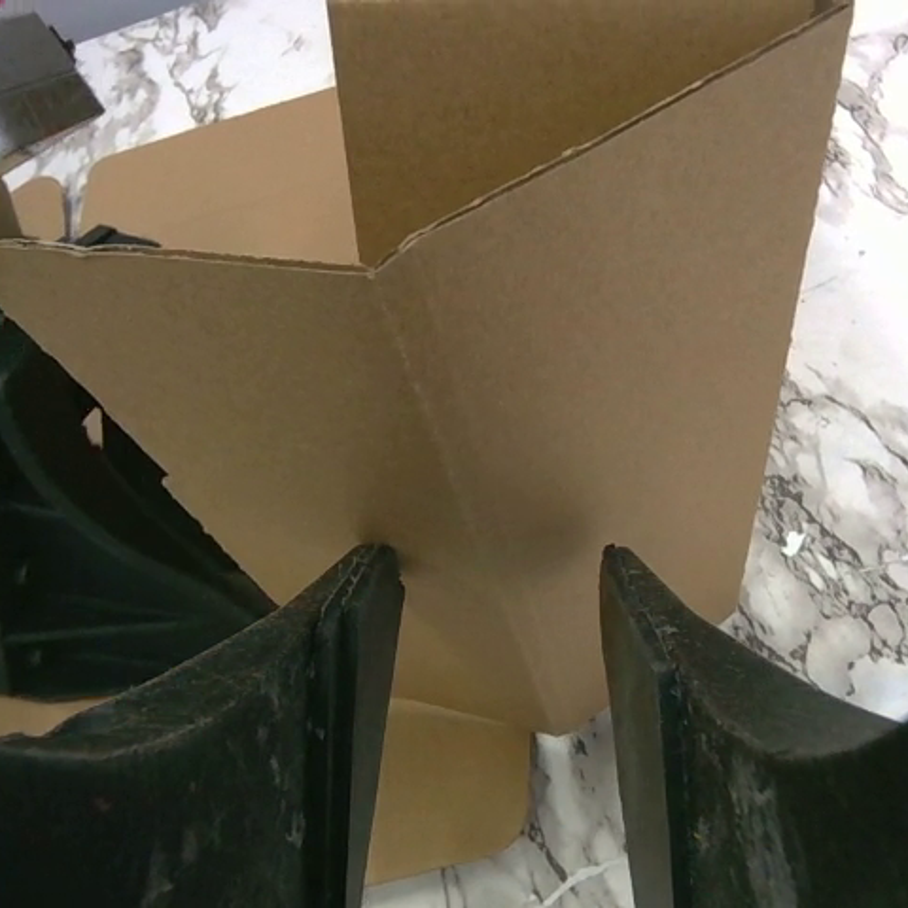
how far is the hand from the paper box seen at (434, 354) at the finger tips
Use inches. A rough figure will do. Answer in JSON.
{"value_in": 2}
